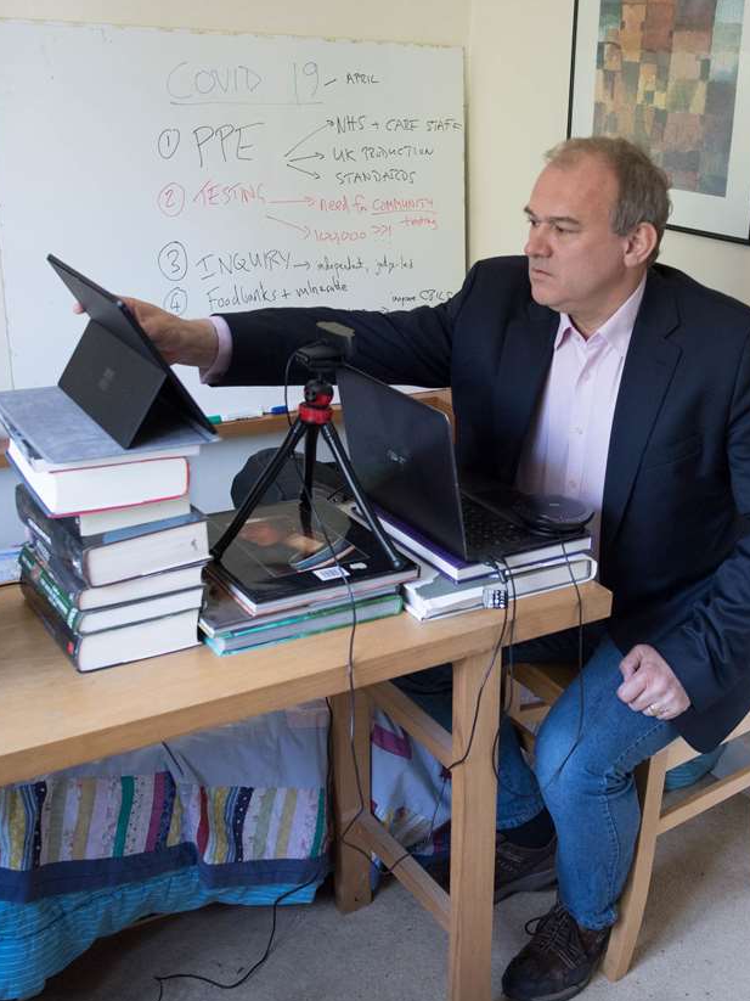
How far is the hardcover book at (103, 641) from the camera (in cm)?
141.0
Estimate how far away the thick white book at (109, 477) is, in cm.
133.1
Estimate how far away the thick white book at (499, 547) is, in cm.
160.6
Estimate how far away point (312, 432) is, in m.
1.550
